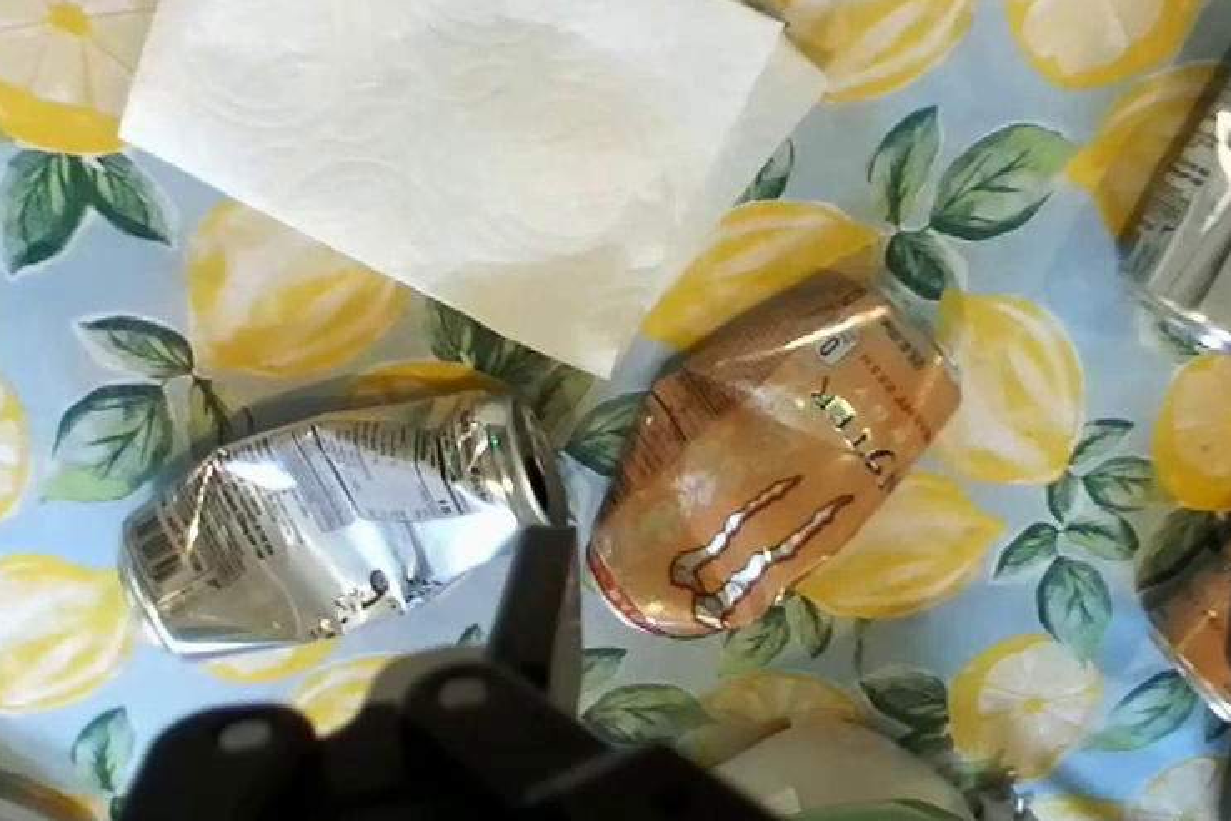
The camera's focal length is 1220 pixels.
Query: For a two-finger grasp, how wide is the dented brown can at (772, 458)? I need it in meters.
Result: Side to side, the width of the dented brown can at (772, 458) is about 0.089 metres.
Query: What is the true length of the dented brown can at (772, 458), not its size in pixels? I need it in meters.
Result: Physically, the dented brown can at (772, 458) is about 0.143 metres in length.
Query: What distance separates the dented brown can at (772, 458) from the white paper towel at (462, 94)? I need it in meters.
Result: The white paper towel at (462, 94) lies at a distance from the dented brown can at (772, 458) of about 0.161 metres.
Query: How far is the dented brown can at (772, 458) from where the picture was taken? I need it in meters.
Result: Measured from the camera, the dented brown can at (772, 458) is 0.423 metres away.
Query: Depth reading at the white paper towel at (462, 94)? I need it in meters.
Result: The camera is separated from the white paper towel at (462, 94) by 0.405 metres.
